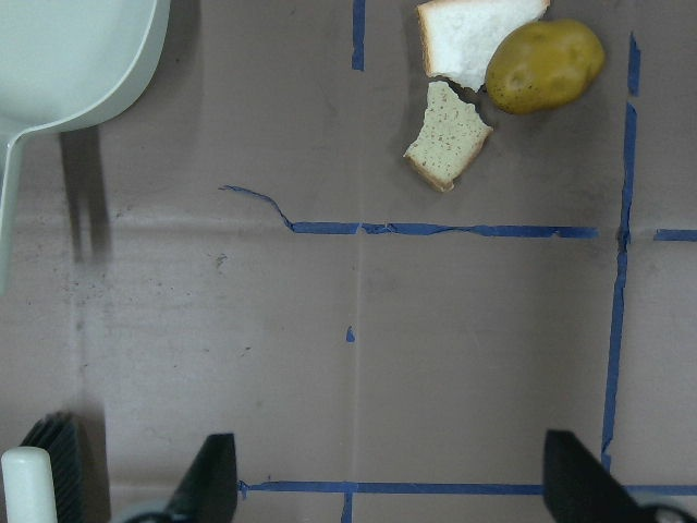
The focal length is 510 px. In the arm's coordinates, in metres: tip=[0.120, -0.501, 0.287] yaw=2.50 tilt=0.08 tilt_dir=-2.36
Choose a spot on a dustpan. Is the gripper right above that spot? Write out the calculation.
Dustpan: pixel (78, 59)
Going straight down, the gripper lands at: (361, 315)
Offset right in the picture ≈ -0.235 m
Offset up in the picture ≈ 0.225 m
Picture right, in the arm's axes = (cos(yaw), sin(yaw)) = (cos(2.50), sin(2.50)) = (-0.801, 0.598)
Picture up, in the arm's axes = (-sin(yaw), cos(yaw)) = (-0.598, -0.801)
Move = offset right × picture right + offset up × picture up = -0.235 × (-0.801, 0.598) + 0.225 × (-0.598, -0.801) = (0.054, -0.321) m
Goal = tip + move = (0.120, -0.501) + (0.054, -0.321) = (0.174, -0.822) m
Distance to move = √(0.054² + (-0.321)²) = 0.326 m
Lined up (within 0.02 m)? 0.326 ≥ 0.02, so no
